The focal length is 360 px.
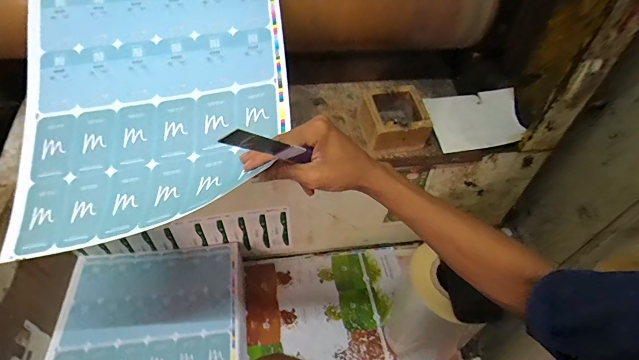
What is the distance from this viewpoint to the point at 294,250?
3.293ft

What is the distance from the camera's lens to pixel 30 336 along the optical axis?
676 millimetres

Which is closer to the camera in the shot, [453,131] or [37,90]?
[37,90]

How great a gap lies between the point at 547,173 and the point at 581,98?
0.44 m

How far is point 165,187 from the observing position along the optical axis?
1.441 feet

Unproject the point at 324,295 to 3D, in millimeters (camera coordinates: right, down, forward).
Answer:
(13, 298, 938)

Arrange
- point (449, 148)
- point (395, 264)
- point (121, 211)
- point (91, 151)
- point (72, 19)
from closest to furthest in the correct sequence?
point (121, 211)
point (91, 151)
point (72, 19)
point (449, 148)
point (395, 264)

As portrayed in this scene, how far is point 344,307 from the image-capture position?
0.92 meters

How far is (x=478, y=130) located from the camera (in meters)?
0.88

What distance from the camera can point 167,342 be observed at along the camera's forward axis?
752 millimetres

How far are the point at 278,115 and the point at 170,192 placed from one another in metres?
0.16

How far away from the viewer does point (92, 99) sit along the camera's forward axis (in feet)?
1.66

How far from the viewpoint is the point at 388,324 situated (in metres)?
0.89

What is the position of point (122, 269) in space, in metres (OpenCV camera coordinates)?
(-0.463, 0.210, 0.858)

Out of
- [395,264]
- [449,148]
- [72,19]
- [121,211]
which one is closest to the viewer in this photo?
[121,211]

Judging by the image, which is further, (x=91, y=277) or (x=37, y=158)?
(x=91, y=277)

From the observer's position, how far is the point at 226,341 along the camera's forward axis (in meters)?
0.76

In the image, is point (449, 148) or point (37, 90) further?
point (449, 148)

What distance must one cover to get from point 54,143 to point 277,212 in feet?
1.58

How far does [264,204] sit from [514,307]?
1.862ft

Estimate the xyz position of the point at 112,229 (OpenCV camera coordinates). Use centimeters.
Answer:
(-23.8, 5.7, 41.9)

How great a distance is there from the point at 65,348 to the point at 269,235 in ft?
1.56

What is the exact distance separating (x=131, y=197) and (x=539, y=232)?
47.72 inches
